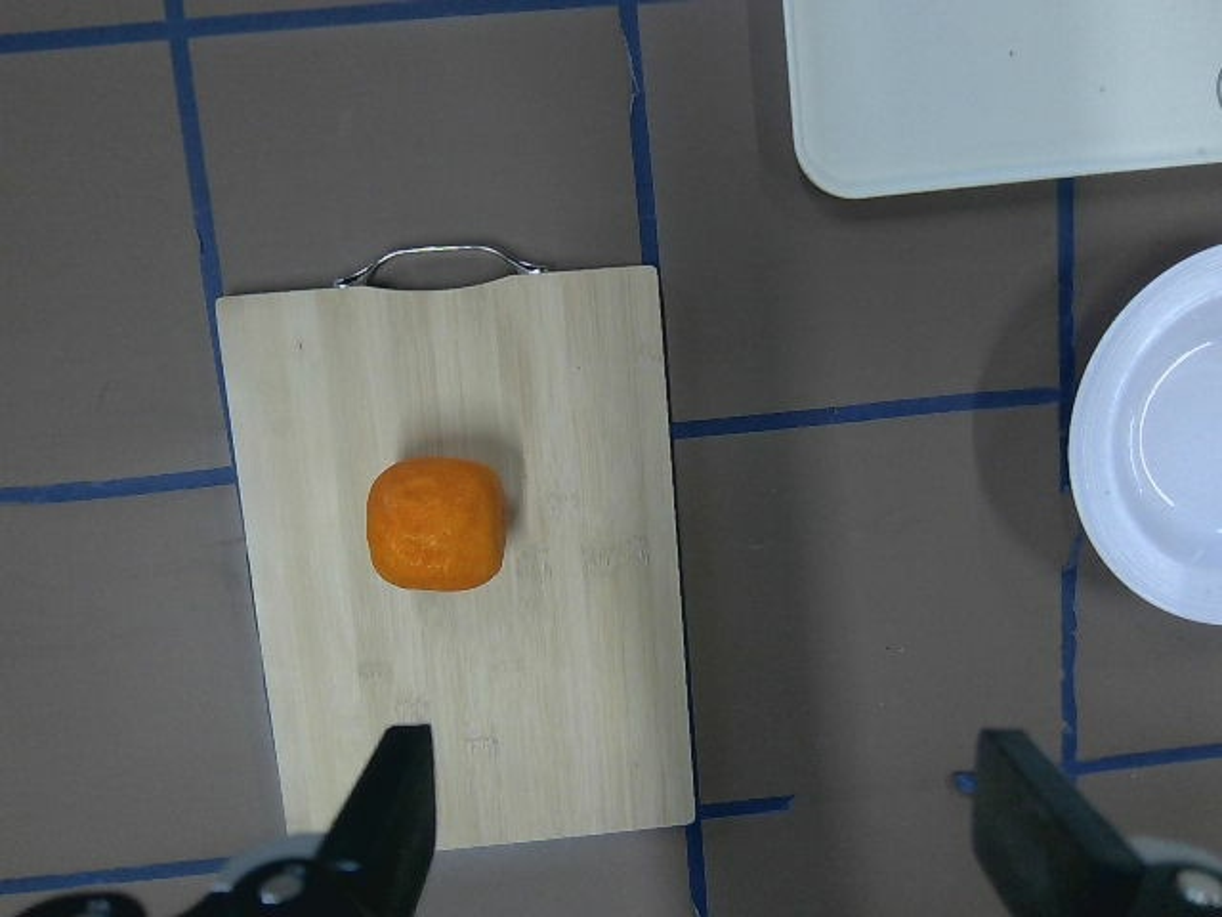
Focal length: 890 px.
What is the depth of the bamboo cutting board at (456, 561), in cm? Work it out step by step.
Real size ≈ 32.2 cm
Edge pixels: (437, 291), (478, 845)
Size in pixels = √((478 - 437)² + (845 - 291)²) = 556 px
Depth = focal length × real size / size in pixels = 890 × 32.2 / 556 = 51.5 cm
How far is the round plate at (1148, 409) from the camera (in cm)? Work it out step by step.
Real size ≈ 17.5 cm
Edge pixels: (1145, 287), (1145, 598)
Size in pixels = 598 - 287 = 311 px
Depth = focal length × real size / size in pixels = 890 × 17.5 / 311 = 50.1 cm
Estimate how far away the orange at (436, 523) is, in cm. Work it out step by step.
Real size ≈ 6.7 cm
Edge pixels: (367, 523), (505, 523)
Size in pixels = 505 - 367 = 138 px
Depth = focal length × real size / size in pixels = 890 × 6.7 / 138 = 43.2 cm
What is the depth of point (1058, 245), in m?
0.51
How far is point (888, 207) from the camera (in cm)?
49.8
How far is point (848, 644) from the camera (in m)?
0.53
